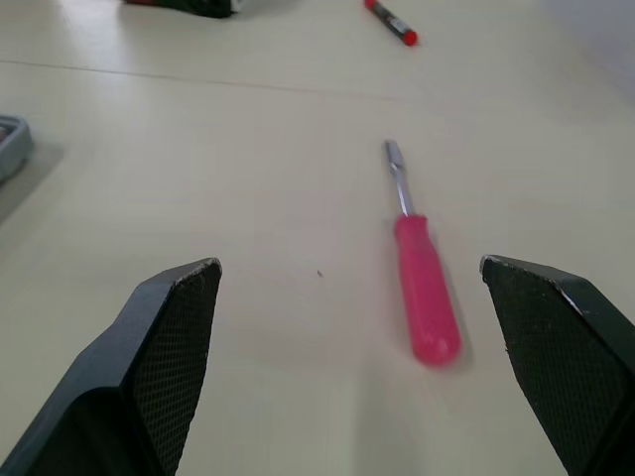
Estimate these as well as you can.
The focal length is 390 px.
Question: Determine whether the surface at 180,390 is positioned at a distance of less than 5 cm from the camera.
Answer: Nope.

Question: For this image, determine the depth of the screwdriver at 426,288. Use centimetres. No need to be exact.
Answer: 18 cm.

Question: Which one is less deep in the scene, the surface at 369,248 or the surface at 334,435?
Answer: The surface at 334,435.

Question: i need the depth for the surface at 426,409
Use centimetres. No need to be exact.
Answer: 15 cm.

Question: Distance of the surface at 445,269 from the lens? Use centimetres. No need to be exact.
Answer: 20 cm.

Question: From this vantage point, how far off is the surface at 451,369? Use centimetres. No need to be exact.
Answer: 17 cm.

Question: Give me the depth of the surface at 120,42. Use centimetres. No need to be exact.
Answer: 39 cm.

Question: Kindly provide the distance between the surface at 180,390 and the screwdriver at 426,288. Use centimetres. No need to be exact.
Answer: 13 cm.

